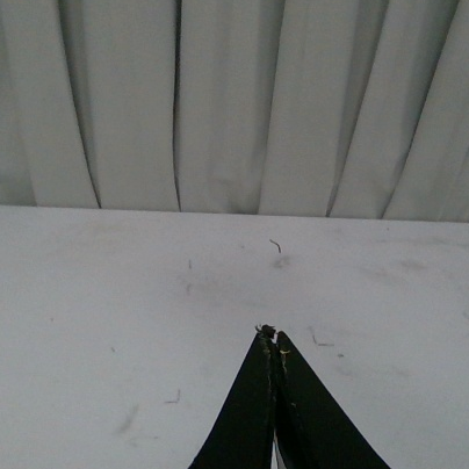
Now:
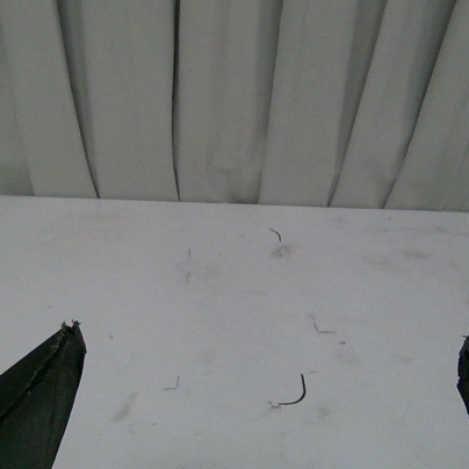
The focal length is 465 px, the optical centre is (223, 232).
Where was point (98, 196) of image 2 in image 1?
[99, 207]
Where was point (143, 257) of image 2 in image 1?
[144, 268]
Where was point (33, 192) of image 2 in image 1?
[35, 202]
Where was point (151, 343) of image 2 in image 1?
[152, 355]
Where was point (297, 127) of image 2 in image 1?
[297, 139]
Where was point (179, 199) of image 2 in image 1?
[180, 209]
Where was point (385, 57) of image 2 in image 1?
[384, 71]
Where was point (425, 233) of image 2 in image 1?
[423, 244]
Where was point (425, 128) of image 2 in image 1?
[423, 140]
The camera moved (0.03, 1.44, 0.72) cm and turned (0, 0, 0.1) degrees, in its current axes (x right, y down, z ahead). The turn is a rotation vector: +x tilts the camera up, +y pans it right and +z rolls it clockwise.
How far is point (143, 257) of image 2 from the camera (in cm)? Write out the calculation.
Same point in image 1: (144, 268)
Lens distortion: small
With the camera's turn undone = (144, 268) rotated by (0, 0, -0.1) degrees = (144, 268)
Disparity in y = 268 − 257 = 11 px
Pixels from centre = 268 − 232 = 36 px
Depth = (focal length × move down − pixels from centre × move ahead) / disparity = (465 × 1.44 − 36 × 0.72) / 11 = (669.6 − 25.92) / 11 = 643.68 / 11 = 58.5 cm
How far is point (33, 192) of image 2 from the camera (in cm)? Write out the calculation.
Same point in image 1: (35, 202)
Lens distortion: small
With the camera's turn undone = (35, 202) rotated by (0, 0, -0.1) degrees = (35, 202)
Disparity in y = 202 − 192 = 10 px
Pixels from centre = 202 − 232 = -30 px
Depth = (focal length × move down − pixels from centre × move ahead) / disparity = (465 × 1.44 − (-30) × 0.72) / 10 = (669.6 − (-21.6)) / 10 = 691.2 / 10 = 69.1 cm
